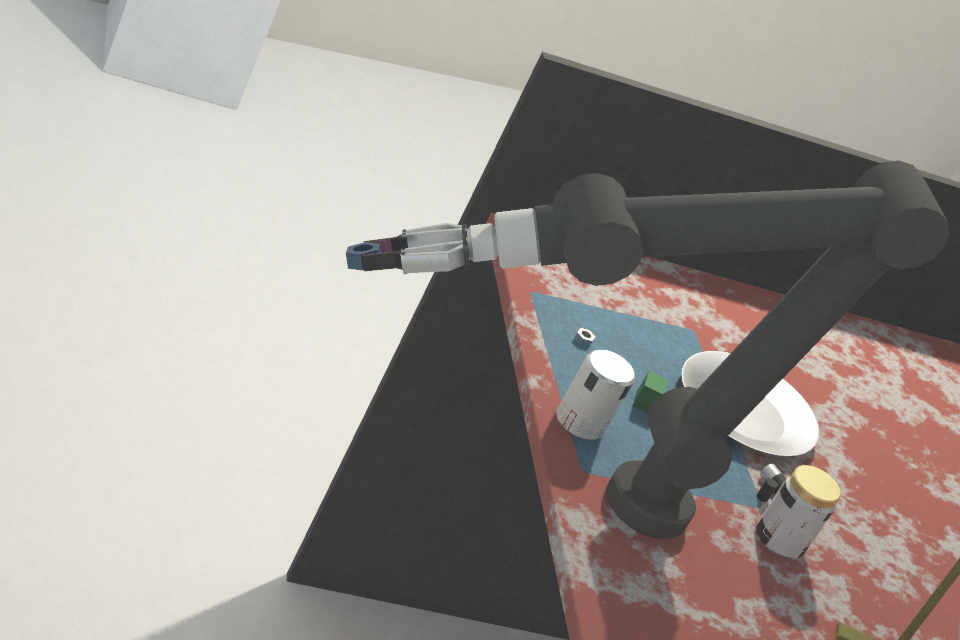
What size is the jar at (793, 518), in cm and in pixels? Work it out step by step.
Real size ≈ 13.1 cm
Endpoints: (772, 551), (825, 472)
Apparent size = √((825 - 772)² + (551 - 472)²) = 95 px
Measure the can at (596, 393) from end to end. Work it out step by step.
Real size ≈ 12.7 cm
Endpoints: (573, 435), (618, 355)
Apparent size = √((618 - 573)² + (435 - 355)²) = 92 px
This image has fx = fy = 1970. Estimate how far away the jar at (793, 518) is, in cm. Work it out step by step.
Depth = focal length × real size / apparent size = 1970 × 13.1 / 95 = 271.7 cm
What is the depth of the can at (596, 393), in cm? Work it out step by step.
Depth = focal length × real size / apparent size = 1970 × 12.7 / 92 = 271.9 cm
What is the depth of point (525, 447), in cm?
353.4
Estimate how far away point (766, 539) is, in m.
2.702
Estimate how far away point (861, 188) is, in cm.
239.3
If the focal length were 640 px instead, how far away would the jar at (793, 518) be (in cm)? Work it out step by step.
Depth = focal length × real size / apparent size = 640 × 13.1 / 95 = 88.3 cm
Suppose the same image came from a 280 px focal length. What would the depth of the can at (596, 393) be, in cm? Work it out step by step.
Depth = focal length × real size / apparent size = 280 × 12.7 / 92 = 38.7 cm
